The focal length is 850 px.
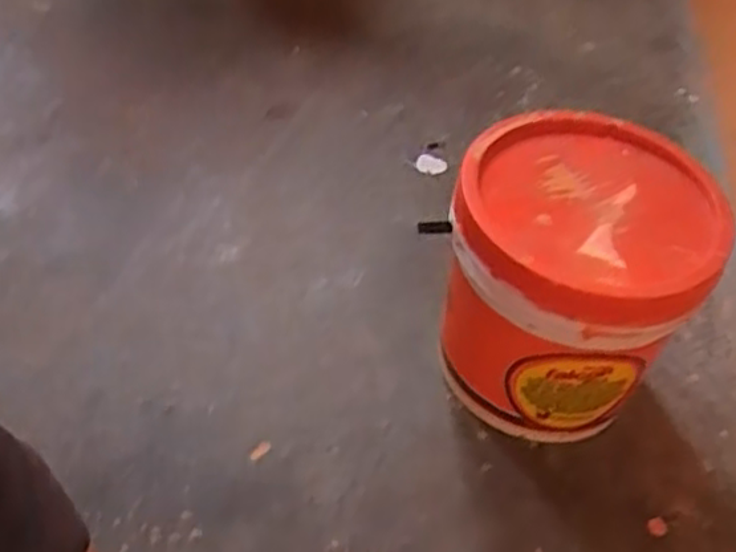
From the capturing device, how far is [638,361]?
59.9cm

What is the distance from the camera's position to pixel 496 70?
38.37 inches

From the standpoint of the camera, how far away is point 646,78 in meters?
0.987

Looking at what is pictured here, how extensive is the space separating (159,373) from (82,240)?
175mm

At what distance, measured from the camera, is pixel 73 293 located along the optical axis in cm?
77.3

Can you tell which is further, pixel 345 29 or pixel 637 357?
pixel 345 29

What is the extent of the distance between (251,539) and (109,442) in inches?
5.33

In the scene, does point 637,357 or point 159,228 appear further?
point 159,228

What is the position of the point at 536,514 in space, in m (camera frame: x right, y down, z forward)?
(0.128, 0.181, 0.649)

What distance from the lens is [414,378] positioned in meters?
0.720

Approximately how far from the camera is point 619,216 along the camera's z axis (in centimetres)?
59.6

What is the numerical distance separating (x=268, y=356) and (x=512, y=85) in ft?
1.450

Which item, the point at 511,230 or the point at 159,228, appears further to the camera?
the point at 159,228

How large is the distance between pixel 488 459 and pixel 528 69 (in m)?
0.498

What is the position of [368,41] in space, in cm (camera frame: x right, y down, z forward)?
(0.0, -28.1, 102.6)

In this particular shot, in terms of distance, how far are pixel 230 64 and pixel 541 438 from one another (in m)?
0.708

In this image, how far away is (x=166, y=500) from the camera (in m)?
0.634

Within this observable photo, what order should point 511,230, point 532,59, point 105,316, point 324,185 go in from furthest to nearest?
point 532,59, point 324,185, point 105,316, point 511,230

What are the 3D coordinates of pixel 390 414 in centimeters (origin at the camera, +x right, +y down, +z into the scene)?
(1.8, 11.3, 69.7)

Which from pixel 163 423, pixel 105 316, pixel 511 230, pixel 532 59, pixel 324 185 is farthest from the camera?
pixel 532 59

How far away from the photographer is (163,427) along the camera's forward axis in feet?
2.169

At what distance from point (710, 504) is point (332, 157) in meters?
0.497

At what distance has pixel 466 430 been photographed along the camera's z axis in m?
0.687
